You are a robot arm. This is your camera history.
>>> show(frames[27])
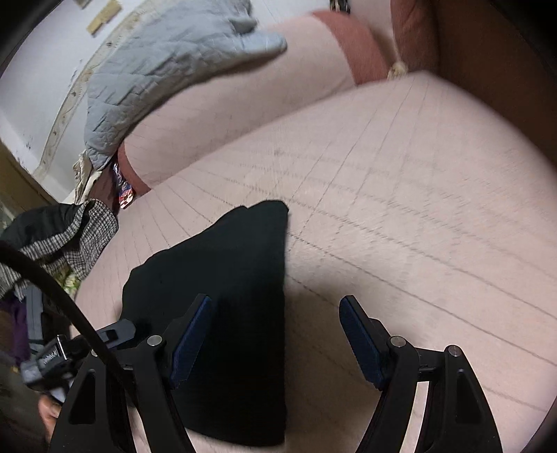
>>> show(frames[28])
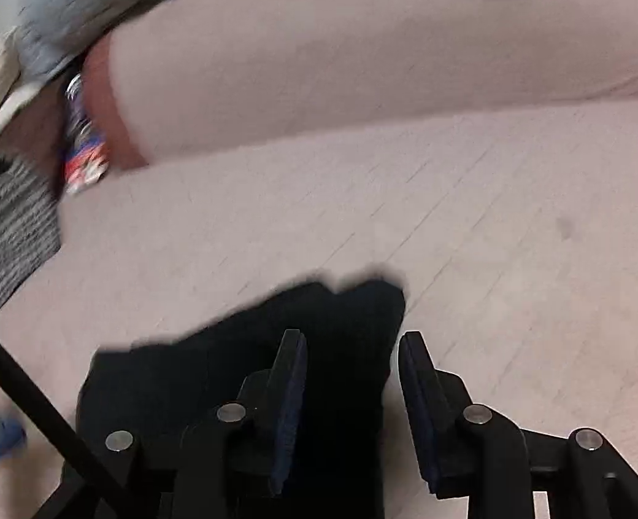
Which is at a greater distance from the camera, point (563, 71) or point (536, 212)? point (563, 71)
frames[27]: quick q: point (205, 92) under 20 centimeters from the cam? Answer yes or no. no
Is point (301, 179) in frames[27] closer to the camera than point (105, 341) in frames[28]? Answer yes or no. yes
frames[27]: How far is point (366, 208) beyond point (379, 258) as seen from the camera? about 3.0 centimeters
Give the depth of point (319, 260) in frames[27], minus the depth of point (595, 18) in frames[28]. -6.8 centimeters
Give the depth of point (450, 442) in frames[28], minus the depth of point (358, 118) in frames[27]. -19.6 centimeters
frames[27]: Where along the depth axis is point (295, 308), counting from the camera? about 16.5 centimeters
